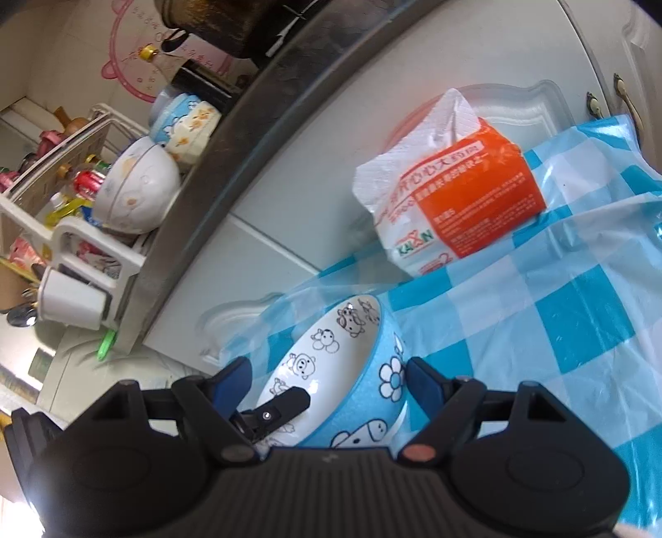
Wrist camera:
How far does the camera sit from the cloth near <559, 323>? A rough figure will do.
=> 15 centimeters
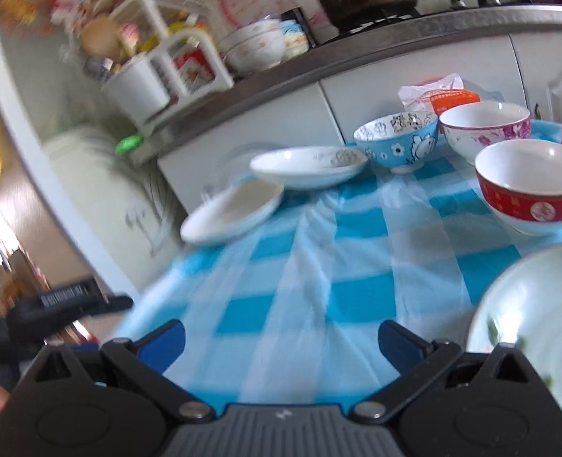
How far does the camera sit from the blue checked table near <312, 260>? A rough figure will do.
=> 26 centimeters
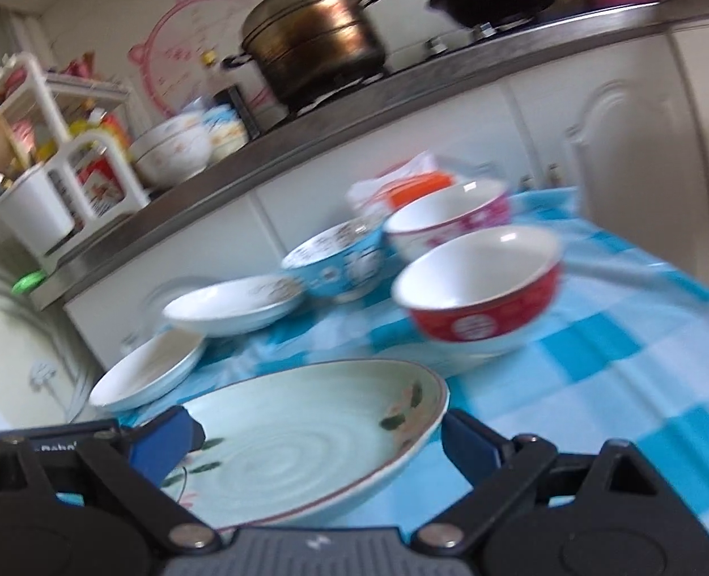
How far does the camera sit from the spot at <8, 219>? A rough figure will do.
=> 47 centimeters
